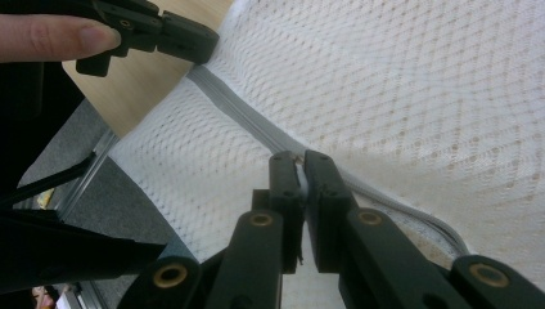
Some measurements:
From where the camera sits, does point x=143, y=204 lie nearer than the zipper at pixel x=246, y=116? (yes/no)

no

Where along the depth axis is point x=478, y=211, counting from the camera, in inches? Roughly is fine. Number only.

5

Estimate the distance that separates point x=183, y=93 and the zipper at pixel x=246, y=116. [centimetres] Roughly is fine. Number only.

6

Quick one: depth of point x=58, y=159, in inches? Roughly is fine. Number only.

52

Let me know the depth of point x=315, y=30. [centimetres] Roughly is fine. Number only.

18

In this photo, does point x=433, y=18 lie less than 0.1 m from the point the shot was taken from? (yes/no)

no

